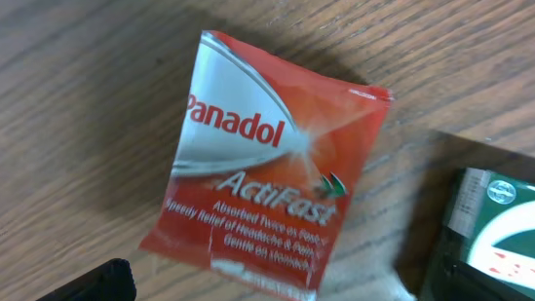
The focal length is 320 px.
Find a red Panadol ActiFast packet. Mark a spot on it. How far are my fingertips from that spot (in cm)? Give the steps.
Where the fingertips would meet: pixel (271, 274), depth ≈ 9.5 cm
Red Panadol ActiFast packet: pixel (283, 123), depth ≈ 11.1 cm
Forward = object depth − fingertip depth = 11.1 − 9.5 = 1.6 cm
Right of the fingertips ≈ 0.4 cm
Down from the fingertips ≈ -4.7 cm
Total distance = √(forward² + right² + down²) = √(1.6² + 0.4² + (-4.7)²) = 5.0 cm
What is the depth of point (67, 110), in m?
0.16
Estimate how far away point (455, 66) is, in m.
0.14
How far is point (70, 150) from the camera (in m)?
0.17
